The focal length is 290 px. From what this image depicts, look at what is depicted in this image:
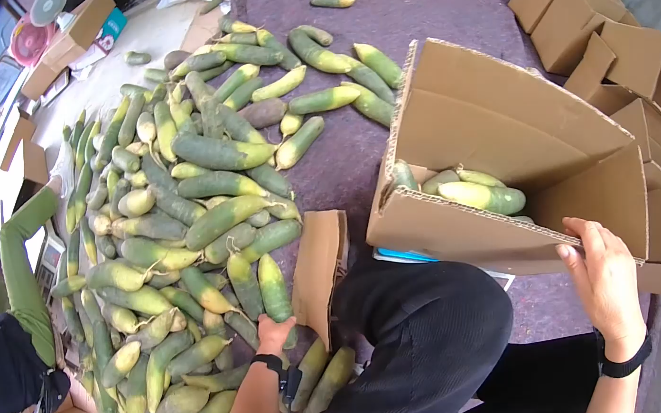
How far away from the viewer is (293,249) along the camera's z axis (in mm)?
688

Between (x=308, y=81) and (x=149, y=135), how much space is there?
0.459 m

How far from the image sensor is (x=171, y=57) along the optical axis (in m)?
0.849

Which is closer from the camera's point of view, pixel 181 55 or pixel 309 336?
pixel 309 336

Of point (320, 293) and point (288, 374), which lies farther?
point (320, 293)

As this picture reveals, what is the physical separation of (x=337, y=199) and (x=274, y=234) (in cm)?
16.9

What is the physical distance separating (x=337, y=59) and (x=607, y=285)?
2.466ft

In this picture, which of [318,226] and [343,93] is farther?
[343,93]

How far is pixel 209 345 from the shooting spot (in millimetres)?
571

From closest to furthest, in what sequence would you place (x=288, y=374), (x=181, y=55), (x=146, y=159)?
(x=288, y=374) → (x=146, y=159) → (x=181, y=55)

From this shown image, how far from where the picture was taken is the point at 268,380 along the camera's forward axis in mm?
392

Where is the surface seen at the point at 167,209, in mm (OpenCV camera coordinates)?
(-372, -4, 588)

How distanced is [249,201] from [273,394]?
14.85 inches

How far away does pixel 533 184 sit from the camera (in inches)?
18.09

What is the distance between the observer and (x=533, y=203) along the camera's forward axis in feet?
1.549

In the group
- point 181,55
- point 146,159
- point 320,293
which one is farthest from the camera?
point 181,55

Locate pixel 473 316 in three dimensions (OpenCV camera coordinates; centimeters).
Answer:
(12.2, 9.4, 21.7)

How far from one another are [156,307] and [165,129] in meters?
0.414

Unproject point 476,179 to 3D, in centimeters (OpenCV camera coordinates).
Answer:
(27.4, -5.7, 50.4)

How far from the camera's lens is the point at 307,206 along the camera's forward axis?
707 millimetres

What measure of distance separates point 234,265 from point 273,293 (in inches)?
4.19

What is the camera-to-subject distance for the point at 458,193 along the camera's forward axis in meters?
0.426

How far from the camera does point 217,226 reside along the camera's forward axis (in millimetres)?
582
